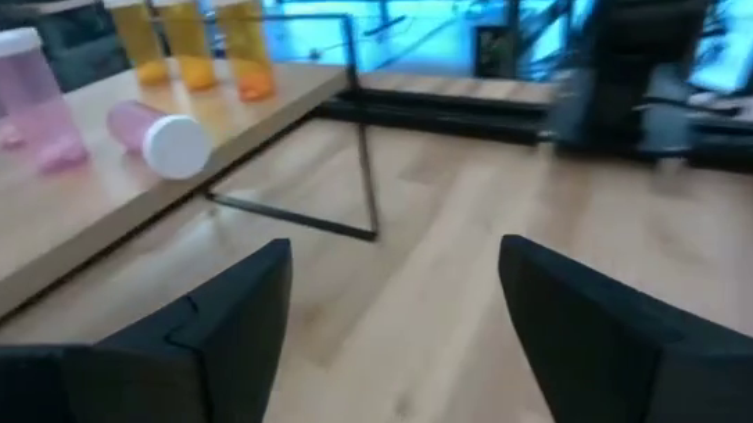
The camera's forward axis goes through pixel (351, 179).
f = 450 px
### Express the pink bottle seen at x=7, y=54's location in a fingertip-centered frame whose axes match the camera (x right, y up, z forward). Units: millimetres.
(-156, 72, 79)

